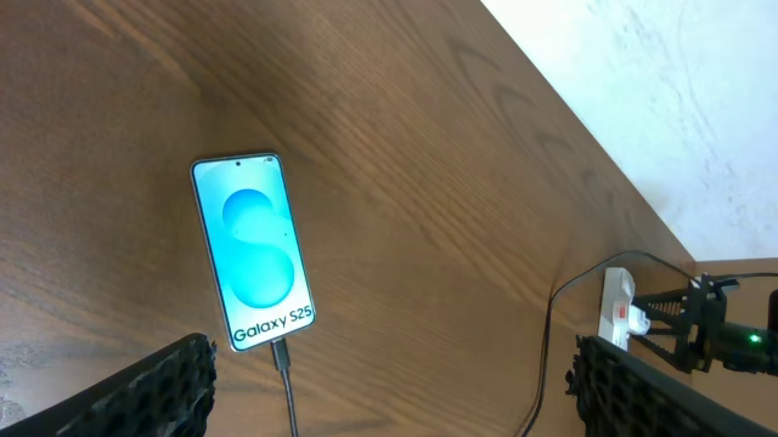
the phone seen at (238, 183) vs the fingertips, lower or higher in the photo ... higher
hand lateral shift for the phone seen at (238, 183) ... left: 12 centimetres
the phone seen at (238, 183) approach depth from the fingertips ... 21 centimetres
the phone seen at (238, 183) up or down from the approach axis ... down
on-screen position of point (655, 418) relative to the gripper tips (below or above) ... below
